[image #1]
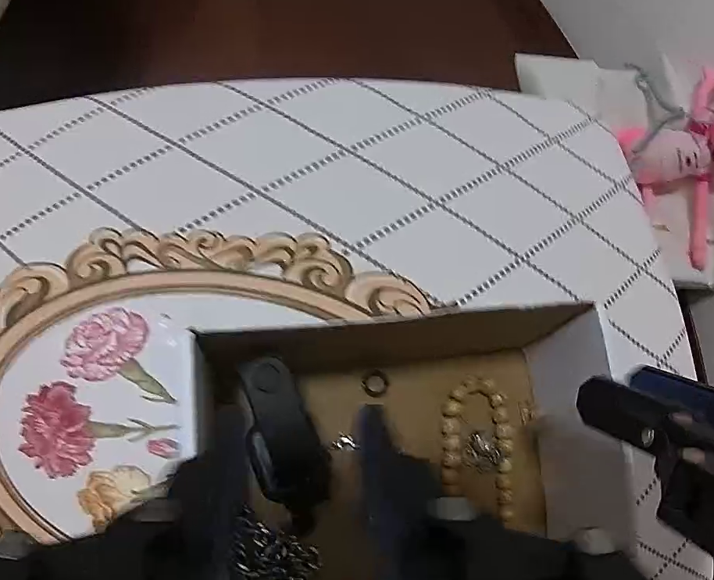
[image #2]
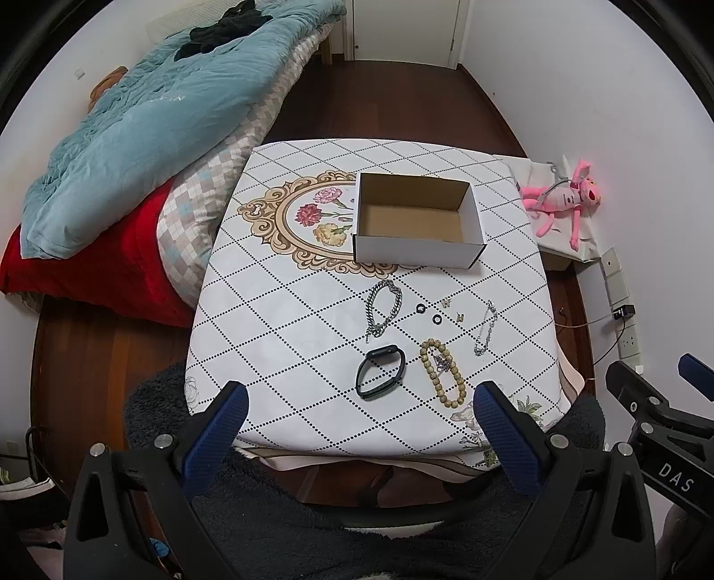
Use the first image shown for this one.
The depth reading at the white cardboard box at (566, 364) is 22.1 centimetres.
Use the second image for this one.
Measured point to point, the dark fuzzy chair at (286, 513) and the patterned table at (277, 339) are 23.3 centimetres apart.
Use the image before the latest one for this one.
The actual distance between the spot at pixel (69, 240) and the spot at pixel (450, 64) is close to 98.5 centimetres.
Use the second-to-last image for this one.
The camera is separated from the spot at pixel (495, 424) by 24.1 centimetres.
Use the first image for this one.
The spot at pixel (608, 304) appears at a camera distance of 28.7 centimetres.
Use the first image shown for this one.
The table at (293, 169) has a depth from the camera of 27.7 centimetres.
